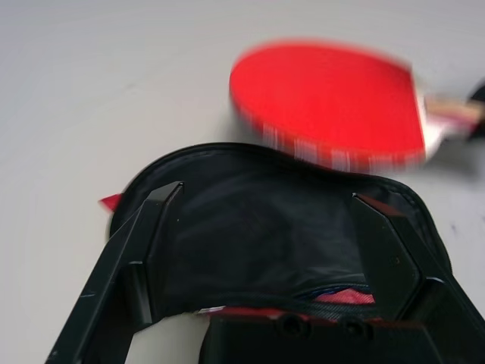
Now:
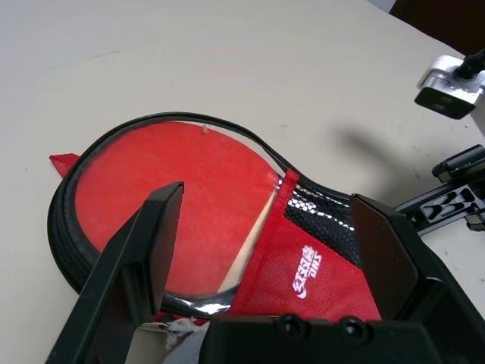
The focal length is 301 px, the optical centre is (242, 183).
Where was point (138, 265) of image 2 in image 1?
on the gripper
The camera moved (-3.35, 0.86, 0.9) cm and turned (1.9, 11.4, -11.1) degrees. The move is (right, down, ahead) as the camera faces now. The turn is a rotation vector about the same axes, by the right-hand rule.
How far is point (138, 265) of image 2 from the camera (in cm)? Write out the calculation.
In image 1: it moves with the camera, so can't triangulate
Depth: about 7.7 cm
